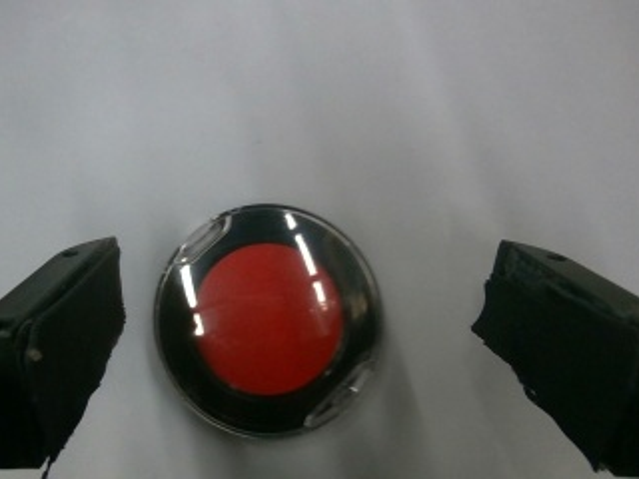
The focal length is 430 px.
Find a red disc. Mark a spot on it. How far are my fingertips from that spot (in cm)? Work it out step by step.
Where the fingertips would meet: at (292, 272), depth ≈ 11.2 cm
Red disc: at (270, 322), depth ≈ 11.8 cm
Ahead = object depth - fingertip depth = 11.8 - 11.2 = 0.6 cm
Right of the fingertips ≈ -0.6 cm
Down from the fingertips ≈ 1.4 cm
Total distance = sqrt(ahead^2 + right^2 + down^2) = sqrt(0.6^2 + (-0.6)^2 + 1.4^2) = 1.6 cm
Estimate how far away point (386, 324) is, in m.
0.128
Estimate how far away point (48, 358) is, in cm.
6.8
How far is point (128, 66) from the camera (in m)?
0.138
